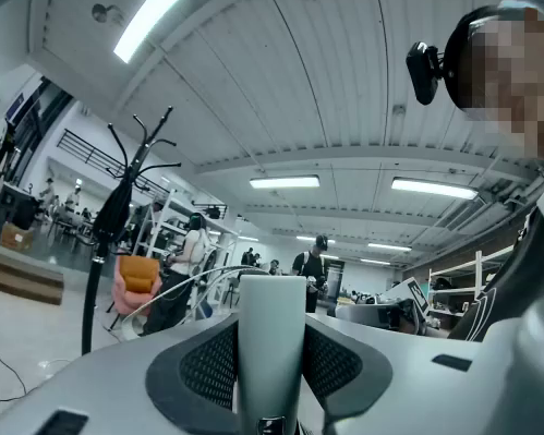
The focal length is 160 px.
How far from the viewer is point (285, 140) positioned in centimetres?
214.3

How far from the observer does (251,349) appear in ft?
0.231

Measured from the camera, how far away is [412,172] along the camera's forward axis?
190.6 centimetres

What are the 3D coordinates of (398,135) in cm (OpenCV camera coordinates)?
(144.8, -96.4, 154.9)

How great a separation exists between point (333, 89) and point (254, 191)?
2651mm

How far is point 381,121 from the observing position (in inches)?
58.04

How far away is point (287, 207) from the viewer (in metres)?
4.129

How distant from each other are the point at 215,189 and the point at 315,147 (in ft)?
8.362

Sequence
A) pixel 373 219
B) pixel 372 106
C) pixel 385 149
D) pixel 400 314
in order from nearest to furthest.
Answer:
pixel 400 314 → pixel 372 106 → pixel 385 149 → pixel 373 219

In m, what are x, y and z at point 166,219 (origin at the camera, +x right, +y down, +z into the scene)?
(-1.727, 0.014, 2.416)

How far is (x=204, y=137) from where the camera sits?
93.74 inches

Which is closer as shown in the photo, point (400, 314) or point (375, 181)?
point (400, 314)

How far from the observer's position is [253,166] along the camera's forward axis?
2.550 metres

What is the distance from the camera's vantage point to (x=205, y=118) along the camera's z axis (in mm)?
2000

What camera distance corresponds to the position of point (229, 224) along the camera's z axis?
13.831 feet

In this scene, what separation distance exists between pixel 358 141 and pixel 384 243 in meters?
3.696

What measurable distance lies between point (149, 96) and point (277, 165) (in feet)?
6.806

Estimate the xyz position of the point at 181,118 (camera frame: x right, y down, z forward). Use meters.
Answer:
(-1.295, -1.467, 2.040)

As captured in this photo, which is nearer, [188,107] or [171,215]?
[188,107]

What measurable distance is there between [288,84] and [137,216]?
126.84 inches

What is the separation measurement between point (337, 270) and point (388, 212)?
8.935ft

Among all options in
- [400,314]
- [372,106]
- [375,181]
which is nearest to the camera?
[400,314]

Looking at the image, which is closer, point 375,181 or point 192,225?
point 192,225
